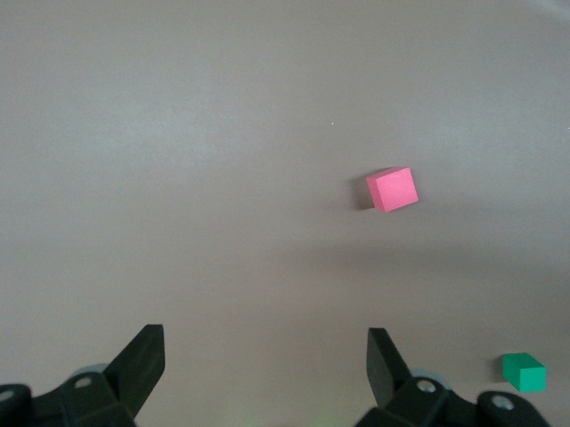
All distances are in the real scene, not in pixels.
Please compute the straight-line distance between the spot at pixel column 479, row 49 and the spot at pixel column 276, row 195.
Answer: 43.8 centimetres
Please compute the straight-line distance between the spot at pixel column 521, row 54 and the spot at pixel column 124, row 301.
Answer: 84.9 centimetres
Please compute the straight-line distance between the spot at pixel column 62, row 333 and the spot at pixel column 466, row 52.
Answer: 90.6 centimetres
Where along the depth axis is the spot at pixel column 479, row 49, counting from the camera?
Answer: 59.8 centimetres
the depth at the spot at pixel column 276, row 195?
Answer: 62.8 centimetres
